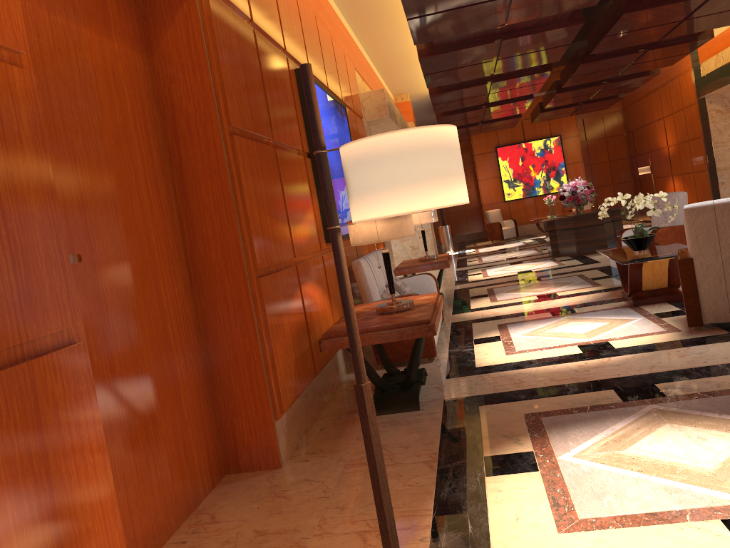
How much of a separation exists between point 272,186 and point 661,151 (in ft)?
54.8

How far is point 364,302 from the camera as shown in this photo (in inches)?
213

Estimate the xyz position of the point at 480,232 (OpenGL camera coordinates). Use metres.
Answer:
(4.07, 0.58, -22.18)

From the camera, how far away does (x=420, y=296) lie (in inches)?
193

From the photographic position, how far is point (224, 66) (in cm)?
350

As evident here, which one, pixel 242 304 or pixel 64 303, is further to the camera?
pixel 242 304

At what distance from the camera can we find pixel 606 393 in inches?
147

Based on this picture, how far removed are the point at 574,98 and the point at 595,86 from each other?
1.32m

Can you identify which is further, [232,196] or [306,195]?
[306,195]

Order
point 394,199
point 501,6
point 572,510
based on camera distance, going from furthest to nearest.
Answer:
point 501,6, point 572,510, point 394,199

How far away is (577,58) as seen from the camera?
36.6ft

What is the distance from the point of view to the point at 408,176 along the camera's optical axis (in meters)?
1.45

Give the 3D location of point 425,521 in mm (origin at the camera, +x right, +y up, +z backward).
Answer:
(246, -1110, -2576)

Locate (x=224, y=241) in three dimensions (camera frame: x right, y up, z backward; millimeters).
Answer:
(-762, 39, -3420)

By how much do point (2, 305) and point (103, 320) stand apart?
108 centimetres

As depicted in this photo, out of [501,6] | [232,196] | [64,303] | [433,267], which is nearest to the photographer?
[64,303]

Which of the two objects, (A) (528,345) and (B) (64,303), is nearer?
(B) (64,303)

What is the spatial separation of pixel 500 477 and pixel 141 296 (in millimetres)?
1846

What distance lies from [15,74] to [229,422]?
226 centimetres

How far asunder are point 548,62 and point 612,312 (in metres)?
5.57

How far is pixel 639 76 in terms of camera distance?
1346cm

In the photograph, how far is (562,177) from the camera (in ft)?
63.8

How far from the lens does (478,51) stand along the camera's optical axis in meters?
8.65
